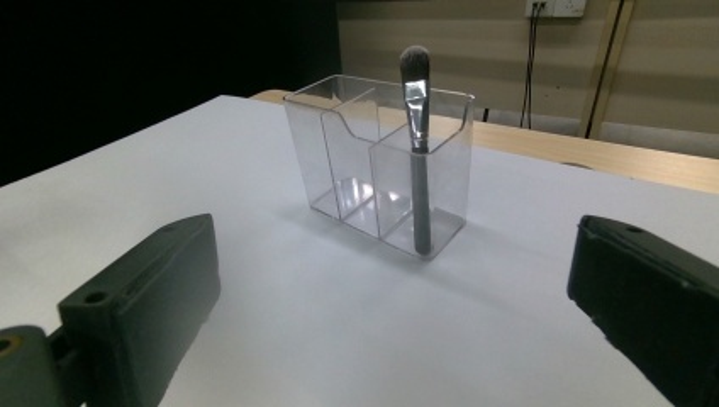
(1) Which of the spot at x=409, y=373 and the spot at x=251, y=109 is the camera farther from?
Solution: spot at x=251, y=109
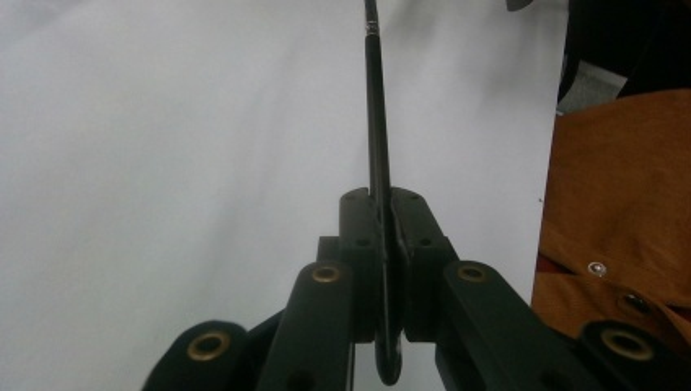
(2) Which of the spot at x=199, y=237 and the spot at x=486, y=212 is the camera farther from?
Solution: spot at x=486, y=212
